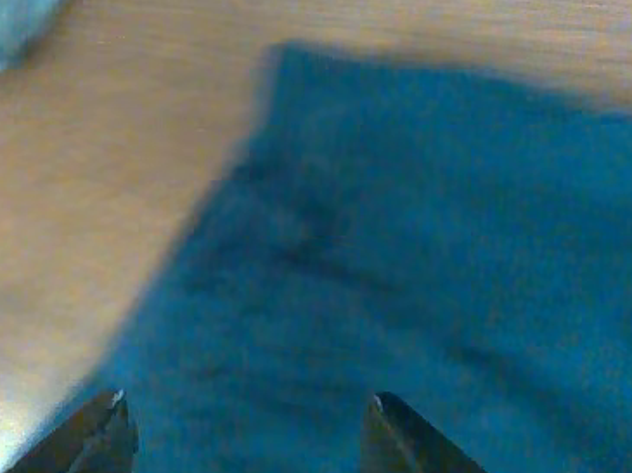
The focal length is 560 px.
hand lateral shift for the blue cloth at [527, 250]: Right by 8.9 cm.
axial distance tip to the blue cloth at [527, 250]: 8.6 cm.
